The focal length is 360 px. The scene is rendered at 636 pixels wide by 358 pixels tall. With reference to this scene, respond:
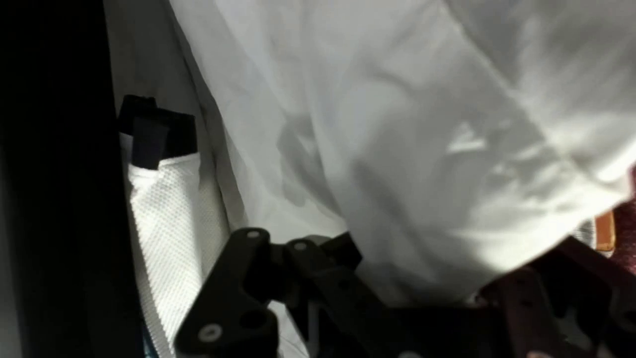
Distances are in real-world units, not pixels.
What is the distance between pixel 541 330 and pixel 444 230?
3.2 cm

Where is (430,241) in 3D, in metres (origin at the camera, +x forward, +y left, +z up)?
(0.104, -0.031, -0.017)

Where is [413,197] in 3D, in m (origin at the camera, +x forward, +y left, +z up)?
(0.104, -0.027, -0.005)

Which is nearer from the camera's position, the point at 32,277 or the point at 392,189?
the point at 392,189

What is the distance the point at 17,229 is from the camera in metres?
0.201

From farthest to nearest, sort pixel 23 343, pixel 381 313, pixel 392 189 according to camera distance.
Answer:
pixel 23 343, pixel 392 189, pixel 381 313

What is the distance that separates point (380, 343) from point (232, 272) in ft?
0.161

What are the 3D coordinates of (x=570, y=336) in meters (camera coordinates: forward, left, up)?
(0.101, -0.069, -0.043)

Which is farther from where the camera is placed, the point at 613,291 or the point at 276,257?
the point at 276,257

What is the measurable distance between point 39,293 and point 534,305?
24.1cm

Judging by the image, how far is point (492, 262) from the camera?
98 millimetres

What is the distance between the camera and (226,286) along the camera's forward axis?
10.0 centimetres

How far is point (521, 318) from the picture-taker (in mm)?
80

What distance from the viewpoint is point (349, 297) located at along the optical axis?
3.67 inches

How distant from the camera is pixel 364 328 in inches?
3.20

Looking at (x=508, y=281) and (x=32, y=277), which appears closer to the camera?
(x=508, y=281)

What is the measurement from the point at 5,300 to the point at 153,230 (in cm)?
7.9

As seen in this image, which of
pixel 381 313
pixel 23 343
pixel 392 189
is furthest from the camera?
pixel 23 343

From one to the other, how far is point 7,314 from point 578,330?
0.257 meters

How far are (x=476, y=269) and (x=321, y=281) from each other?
0.136 feet

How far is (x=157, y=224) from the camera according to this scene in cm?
22.1

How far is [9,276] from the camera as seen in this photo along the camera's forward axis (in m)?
0.197

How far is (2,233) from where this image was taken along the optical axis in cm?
19.9
